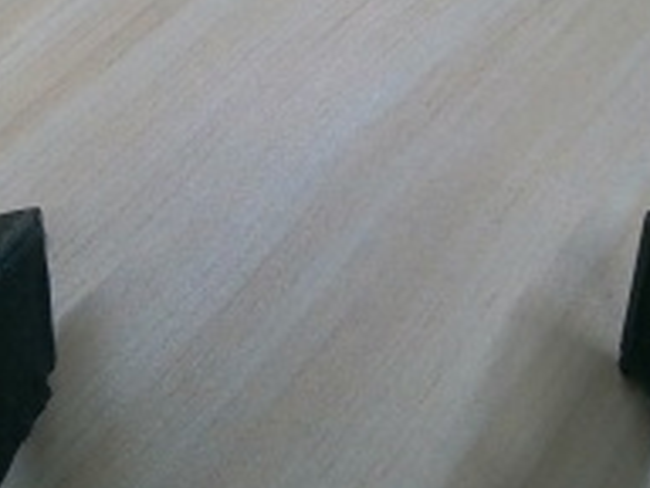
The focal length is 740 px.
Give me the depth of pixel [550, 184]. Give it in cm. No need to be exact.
Somewhere near 12cm.

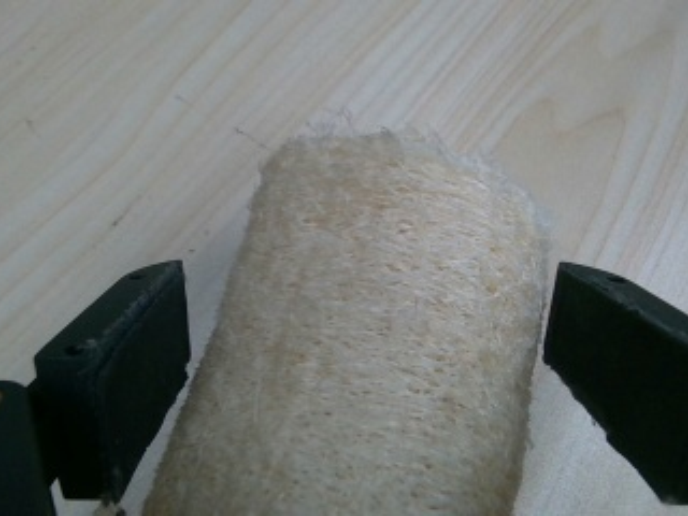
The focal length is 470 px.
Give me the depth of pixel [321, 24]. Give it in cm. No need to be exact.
Somewhere near 17cm.

